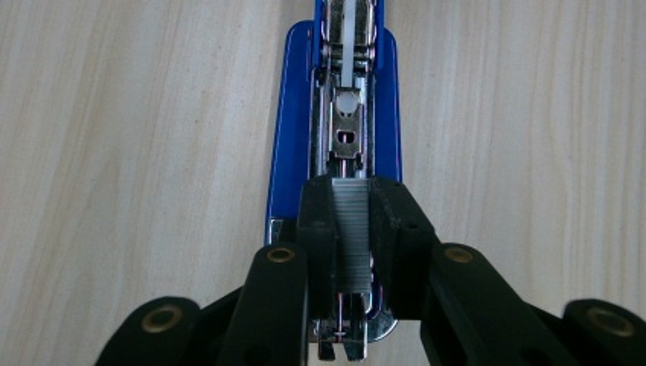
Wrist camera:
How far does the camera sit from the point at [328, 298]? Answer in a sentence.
By my estimate, the point at [328, 298] is 7.8 cm from the camera.
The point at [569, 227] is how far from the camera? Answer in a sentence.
The photo places the point at [569, 227] at a depth of 15.3 cm.
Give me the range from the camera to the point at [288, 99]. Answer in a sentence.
Looking through the camera, the point at [288, 99] is about 13.7 cm away.
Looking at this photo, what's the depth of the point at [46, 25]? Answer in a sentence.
The z-distance from the camera to the point at [46, 25] is 14.4 cm.
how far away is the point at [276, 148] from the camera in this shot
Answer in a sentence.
From where the picture was taken, the point at [276, 148] is about 13.7 cm away.
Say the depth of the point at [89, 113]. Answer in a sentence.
The point at [89, 113] has a depth from the camera of 14.2 cm.
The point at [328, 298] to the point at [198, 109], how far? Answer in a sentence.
Measured point to point, the point at [328, 298] and the point at [198, 109] are 10.6 cm apart.
